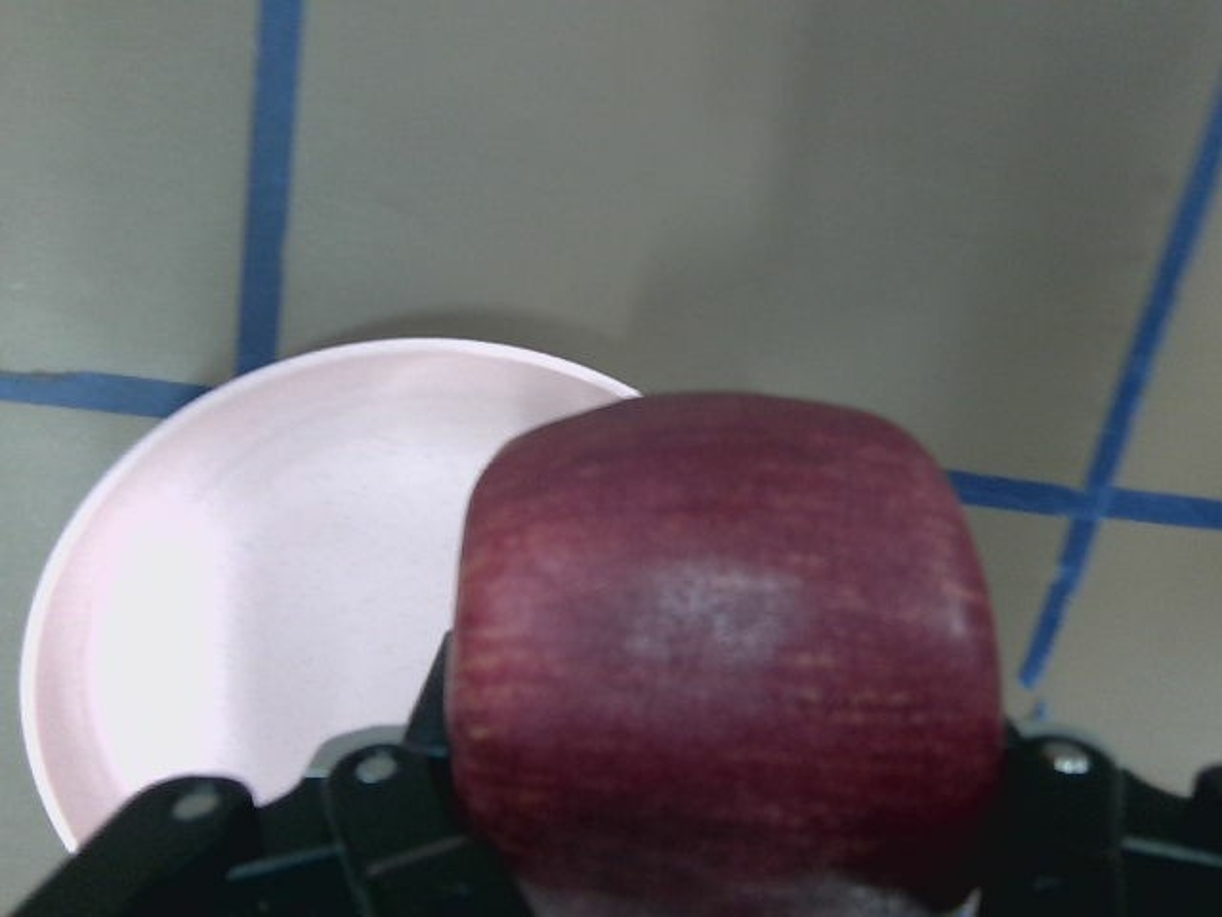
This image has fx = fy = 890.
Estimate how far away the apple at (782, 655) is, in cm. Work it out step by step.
Actual span ≈ 6.6 cm
Opposite edges: (451, 655), (995, 655)
Span in the image = 995 - 451 = 544 px
Distance from the camera = focal length · actual span / span in the image = 890 · 6.6 / 544 = 10.8 cm
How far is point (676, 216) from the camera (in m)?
0.230
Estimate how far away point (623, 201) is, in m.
0.227
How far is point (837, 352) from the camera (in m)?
0.247
